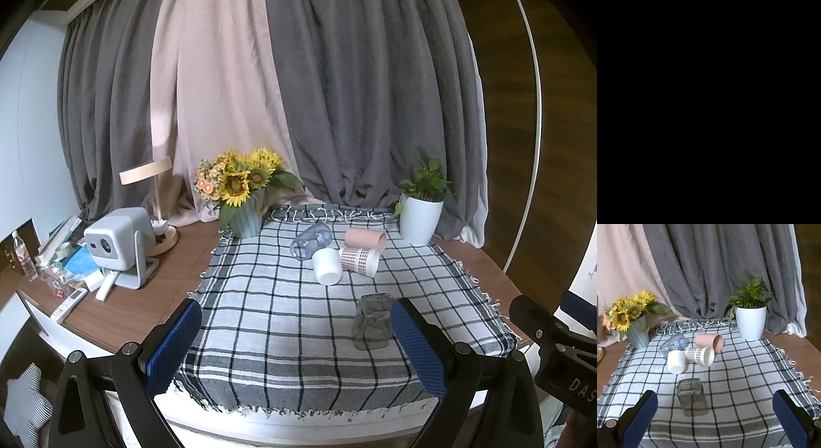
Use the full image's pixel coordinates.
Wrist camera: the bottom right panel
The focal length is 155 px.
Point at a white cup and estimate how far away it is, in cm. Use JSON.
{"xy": [676, 361], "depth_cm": 50.7}
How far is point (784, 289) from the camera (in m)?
0.586
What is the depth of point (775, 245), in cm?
50.4
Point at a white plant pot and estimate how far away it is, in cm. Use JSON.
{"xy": [750, 324], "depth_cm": 63.0}
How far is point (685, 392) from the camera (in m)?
0.342
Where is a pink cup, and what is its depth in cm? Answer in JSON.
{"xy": [710, 342], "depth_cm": 59.1}
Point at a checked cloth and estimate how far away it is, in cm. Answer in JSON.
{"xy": [738, 377], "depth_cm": 48.8}
